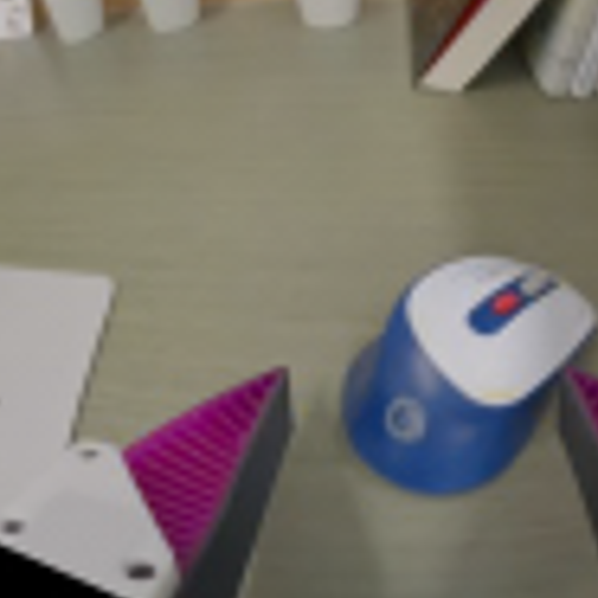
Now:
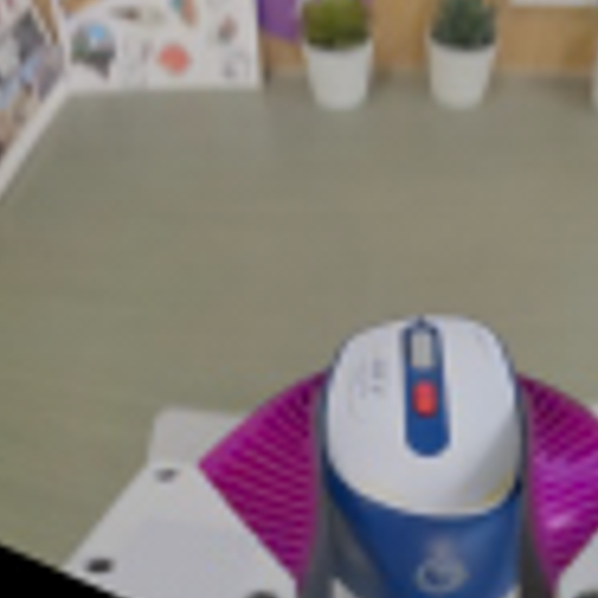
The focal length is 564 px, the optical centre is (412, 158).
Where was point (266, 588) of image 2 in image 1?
on the gripper
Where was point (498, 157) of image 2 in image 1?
[168, 66]
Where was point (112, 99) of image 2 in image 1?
out of view
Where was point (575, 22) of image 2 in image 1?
out of view
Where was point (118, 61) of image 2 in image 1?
out of view
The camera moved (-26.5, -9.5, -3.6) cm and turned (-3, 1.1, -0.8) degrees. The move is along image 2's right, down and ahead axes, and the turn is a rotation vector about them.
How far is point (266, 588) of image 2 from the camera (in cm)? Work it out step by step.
In image 1: it moves with the camera, so can't triangulate
Estimated depth ≈ 6.2 cm
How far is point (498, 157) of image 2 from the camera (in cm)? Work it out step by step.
In image 1: (168, 66)
Lens distortion: too large to triangulate
Estimated depth ≈ 43.7 cm
